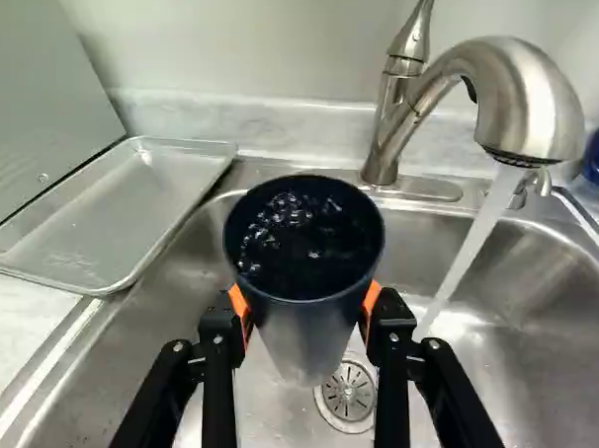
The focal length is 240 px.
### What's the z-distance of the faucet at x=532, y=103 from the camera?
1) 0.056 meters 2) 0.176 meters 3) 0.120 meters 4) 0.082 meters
3

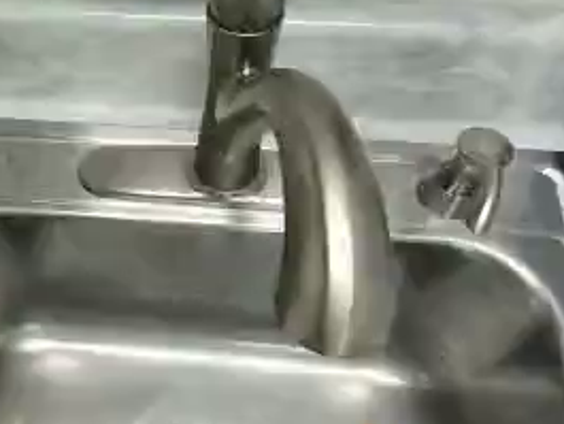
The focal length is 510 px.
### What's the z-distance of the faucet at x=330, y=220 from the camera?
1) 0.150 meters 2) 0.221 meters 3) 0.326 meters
2

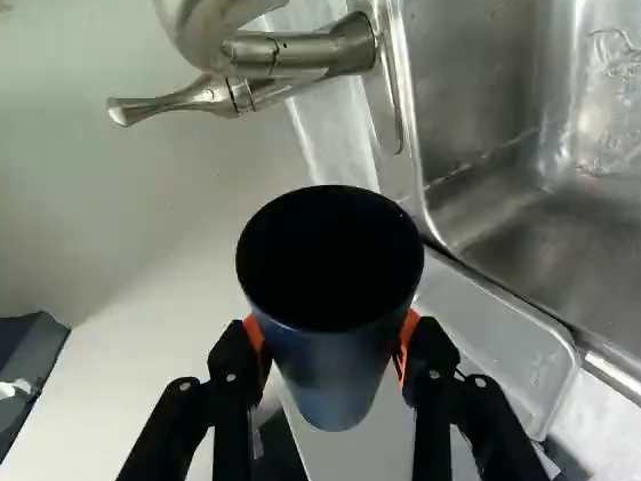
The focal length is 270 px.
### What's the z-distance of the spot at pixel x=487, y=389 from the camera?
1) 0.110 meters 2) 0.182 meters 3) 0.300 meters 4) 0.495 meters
1

